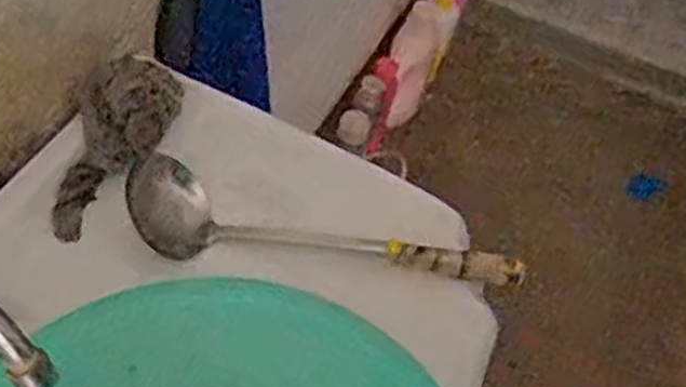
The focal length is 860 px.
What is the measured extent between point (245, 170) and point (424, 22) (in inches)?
44.08

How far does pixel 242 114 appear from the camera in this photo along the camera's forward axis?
32.16 inches

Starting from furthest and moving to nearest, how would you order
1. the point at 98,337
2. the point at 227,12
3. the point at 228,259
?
1. the point at 227,12
2. the point at 228,259
3. the point at 98,337

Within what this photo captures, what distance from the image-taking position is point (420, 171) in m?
1.80

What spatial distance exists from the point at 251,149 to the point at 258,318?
0.23 metres

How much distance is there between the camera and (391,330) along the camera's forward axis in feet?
2.57

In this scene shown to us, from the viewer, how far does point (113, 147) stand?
0.76m

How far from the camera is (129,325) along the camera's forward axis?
60.9 cm

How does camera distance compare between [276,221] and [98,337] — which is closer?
[98,337]

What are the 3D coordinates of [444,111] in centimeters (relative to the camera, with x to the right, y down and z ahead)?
(21.0, -16.9, 184.0)

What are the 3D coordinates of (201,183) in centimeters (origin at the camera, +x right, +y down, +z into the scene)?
(-12.9, -0.9, 78.3)

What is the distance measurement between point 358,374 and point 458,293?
0.593 ft

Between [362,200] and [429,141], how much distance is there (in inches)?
40.94

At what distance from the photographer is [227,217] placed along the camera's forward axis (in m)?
0.78

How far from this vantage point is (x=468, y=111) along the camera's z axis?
1818 millimetres

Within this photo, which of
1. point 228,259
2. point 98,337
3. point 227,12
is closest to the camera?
point 98,337

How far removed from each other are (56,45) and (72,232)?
6.75 inches

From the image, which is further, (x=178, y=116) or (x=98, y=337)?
(x=178, y=116)

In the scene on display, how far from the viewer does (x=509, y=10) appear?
192.8 cm

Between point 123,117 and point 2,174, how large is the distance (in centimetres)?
11.8

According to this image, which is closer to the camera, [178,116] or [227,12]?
[178,116]

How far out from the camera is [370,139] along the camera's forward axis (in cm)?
174.9

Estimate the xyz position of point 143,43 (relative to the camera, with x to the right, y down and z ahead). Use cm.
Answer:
(-22.3, -16.6, 96.2)
